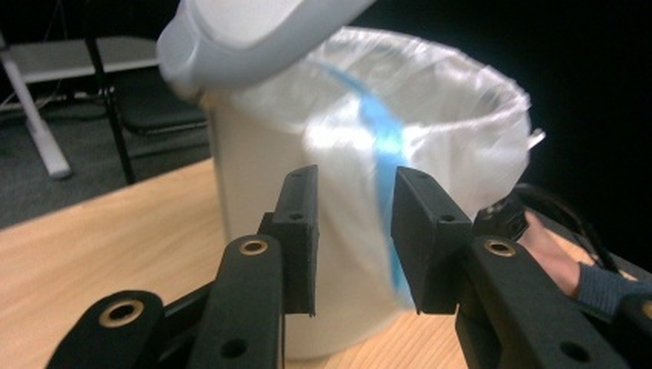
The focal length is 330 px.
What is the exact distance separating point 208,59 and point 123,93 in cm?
109.6

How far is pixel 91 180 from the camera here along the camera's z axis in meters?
1.345

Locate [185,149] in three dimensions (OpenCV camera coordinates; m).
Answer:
(-0.645, -0.160, 1.527)

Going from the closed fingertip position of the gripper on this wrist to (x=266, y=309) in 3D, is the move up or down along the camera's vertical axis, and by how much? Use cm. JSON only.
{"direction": "down", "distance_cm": 1.9}

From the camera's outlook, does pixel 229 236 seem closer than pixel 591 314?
No

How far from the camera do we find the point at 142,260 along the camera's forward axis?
1.204 feet

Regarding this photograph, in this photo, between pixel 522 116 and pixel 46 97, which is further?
pixel 46 97

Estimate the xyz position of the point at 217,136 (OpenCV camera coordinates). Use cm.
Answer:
(-6.2, -2.8, 19.0)

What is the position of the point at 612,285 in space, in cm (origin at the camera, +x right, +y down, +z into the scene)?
(27.2, 9.5, 31.4)

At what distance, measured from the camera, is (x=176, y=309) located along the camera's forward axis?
0.063 m

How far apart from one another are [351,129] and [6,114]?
2109mm

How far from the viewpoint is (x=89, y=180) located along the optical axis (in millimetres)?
1344

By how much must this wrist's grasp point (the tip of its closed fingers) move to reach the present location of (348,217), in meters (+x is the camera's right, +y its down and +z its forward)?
(0.001, 0.014, 0.054)

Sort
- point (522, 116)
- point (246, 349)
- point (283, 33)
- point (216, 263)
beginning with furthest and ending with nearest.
point (216, 263) → point (522, 116) → point (283, 33) → point (246, 349)

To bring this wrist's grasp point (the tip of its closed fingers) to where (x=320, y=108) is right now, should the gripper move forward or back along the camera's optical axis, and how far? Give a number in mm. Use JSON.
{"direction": "forward", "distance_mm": 48}

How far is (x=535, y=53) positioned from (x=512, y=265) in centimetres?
108.6

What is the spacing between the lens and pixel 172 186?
46.9cm

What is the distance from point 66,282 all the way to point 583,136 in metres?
1.191

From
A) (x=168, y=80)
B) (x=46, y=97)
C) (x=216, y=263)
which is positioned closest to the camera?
(x=168, y=80)

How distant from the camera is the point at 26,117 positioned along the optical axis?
1.491 m

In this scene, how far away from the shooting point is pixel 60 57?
144.6 centimetres

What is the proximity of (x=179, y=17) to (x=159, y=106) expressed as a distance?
36.37 inches

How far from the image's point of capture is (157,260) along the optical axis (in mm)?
370

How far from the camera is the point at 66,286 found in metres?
0.333

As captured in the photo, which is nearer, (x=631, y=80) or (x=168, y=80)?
(x=168, y=80)

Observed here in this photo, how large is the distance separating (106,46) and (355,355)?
1.822 m

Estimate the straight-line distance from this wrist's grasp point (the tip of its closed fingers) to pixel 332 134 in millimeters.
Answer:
42
